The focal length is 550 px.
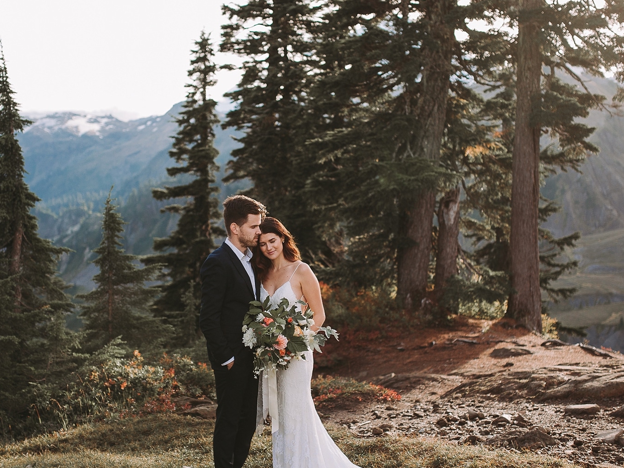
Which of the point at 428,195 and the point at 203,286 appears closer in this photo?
the point at 203,286

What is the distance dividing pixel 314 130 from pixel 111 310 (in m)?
8.80

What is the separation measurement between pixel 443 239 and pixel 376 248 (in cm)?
193

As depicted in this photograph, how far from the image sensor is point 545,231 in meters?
19.8

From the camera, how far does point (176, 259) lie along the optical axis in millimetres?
22357

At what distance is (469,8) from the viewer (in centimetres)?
1327

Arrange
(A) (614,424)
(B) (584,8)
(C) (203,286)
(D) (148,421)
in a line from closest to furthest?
(C) (203,286)
(A) (614,424)
(D) (148,421)
(B) (584,8)

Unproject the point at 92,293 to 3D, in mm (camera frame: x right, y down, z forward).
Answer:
(-6279, 1705, 15254)

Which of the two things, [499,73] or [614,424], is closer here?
[614,424]

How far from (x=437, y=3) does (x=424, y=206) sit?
5.37 metres

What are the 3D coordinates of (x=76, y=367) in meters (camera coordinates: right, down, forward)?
(-4.47, 2.53, 10.06)

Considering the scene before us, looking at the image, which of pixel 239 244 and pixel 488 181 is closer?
pixel 239 244

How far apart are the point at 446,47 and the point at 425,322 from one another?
7370 mm

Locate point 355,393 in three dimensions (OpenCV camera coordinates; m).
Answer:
(0.72, 2.70, 9.27)

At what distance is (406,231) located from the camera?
15664mm

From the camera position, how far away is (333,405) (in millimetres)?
8759

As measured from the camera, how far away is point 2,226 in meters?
12.8

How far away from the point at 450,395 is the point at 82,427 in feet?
18.9

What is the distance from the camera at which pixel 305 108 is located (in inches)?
758

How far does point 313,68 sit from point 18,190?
12.0 m

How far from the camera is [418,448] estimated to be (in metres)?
5.83

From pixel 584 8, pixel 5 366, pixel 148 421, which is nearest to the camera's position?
pixel 148 421

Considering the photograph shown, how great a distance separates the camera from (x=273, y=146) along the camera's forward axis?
69.6 feet
